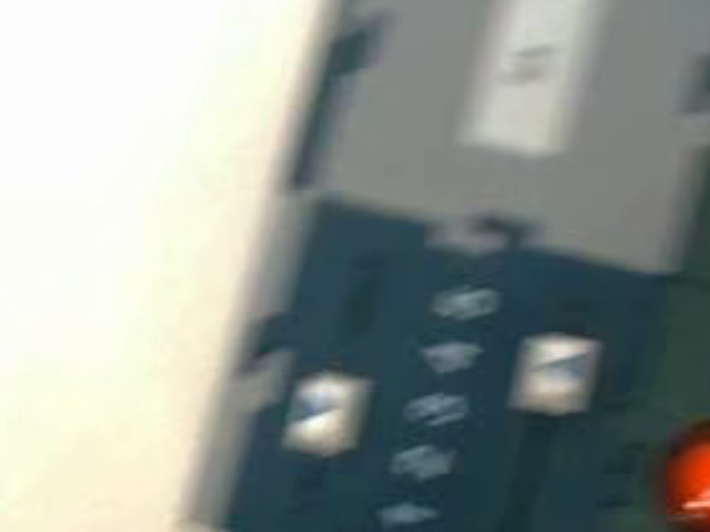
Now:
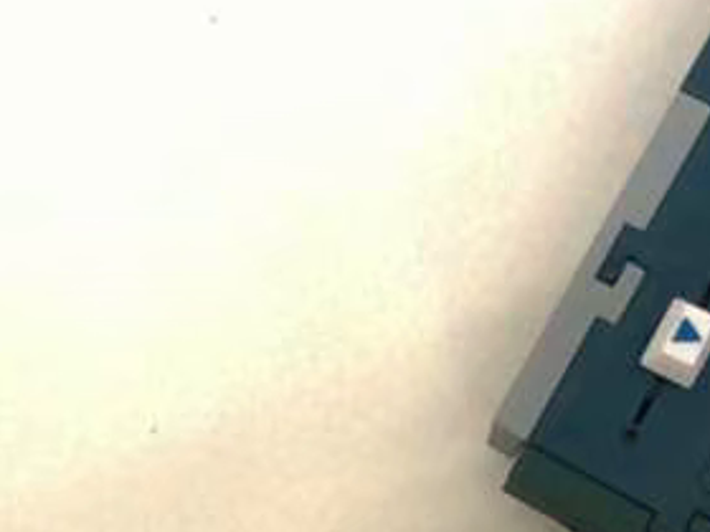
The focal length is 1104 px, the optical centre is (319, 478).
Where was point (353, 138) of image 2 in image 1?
[65, 277]
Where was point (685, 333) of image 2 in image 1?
[317, 407]
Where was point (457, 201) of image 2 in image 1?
[170, 312]
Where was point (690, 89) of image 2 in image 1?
[292, 190]
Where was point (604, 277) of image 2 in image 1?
[252, 371]
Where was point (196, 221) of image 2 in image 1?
out of view
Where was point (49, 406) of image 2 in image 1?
out of view
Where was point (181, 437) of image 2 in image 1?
out of view
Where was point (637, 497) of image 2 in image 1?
out of view
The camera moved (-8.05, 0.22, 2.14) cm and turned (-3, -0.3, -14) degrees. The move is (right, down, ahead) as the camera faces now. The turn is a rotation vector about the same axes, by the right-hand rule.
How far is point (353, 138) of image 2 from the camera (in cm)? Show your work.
In image 1: (65, 277)
Lens distortion: small
Without the rotation = (65, 277) rotated by (3, 0.3, 14) degrees = (132, 162)
Shift in x = 132 - 353 = -221 px
Pixels from centre = 132 - 319 = -187 px
Depth = (focal length × move right - pixels from centre × move ahead) / shift = (1104 × (-8.05) - (-187) × 2.14) / (-221) = (-8887.2 - (-400.18)) / (-221) = -8487.02 / (-221) = 38.4 cm
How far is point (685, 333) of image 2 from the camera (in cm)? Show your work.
In image 1: (317, 407)
Lens distortion: small
Without the rotation = (317, 407) rotated by (3, 0.3, 14) degrees = (347, 352)
Shift in x = 347 - 685 = -338 px
Pixels from centre = 347 - 319 = 28 px
Depth = (focal length × move right - pixels from centre × move ahead) / shift = (1104 × (-8.05) - 28 × 2.14) / (-338) = (-8887.2 - 59.92) / (-338) = -8947.12 / (-338) = 26.5 cm
